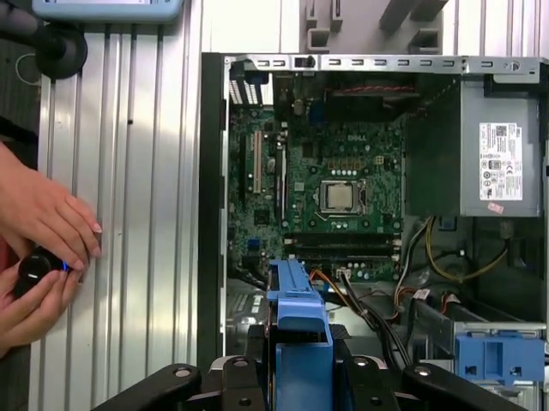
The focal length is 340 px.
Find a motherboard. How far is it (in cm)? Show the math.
Location: (315, 188)
Endpoints: (307, 267), (320, 124)
Size in the image = √((320 - 307)² + (267 - 124)²) = 144 px
Physical size ≈ 20.3 cm
Distance = focal length × physical size / size in the image = 340 × 20.3 / 144 = 47.9 cm
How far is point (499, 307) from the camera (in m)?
0.41
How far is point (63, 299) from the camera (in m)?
0.47
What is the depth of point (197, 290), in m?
0.32
